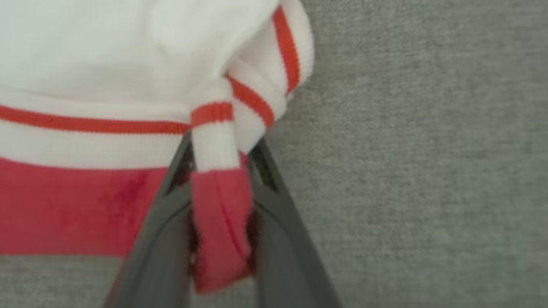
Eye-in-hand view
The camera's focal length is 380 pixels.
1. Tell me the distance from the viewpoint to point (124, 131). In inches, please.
4
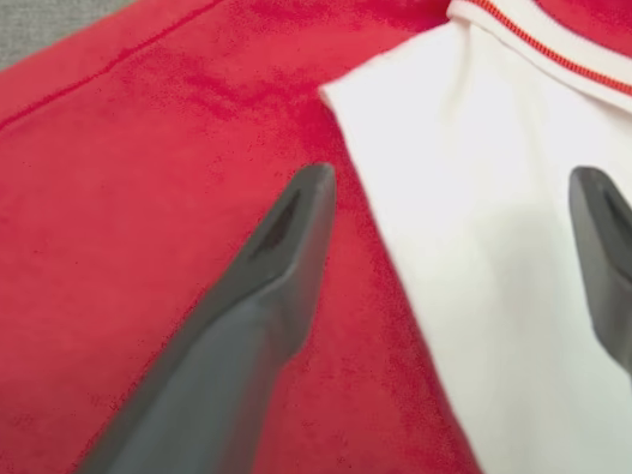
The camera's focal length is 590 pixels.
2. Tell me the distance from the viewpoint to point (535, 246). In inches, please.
5
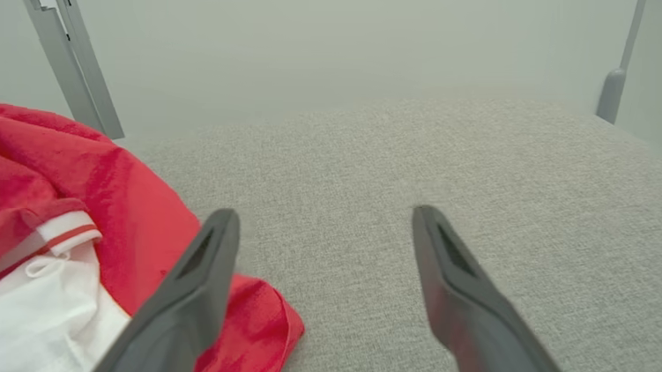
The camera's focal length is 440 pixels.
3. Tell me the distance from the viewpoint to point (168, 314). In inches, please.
3
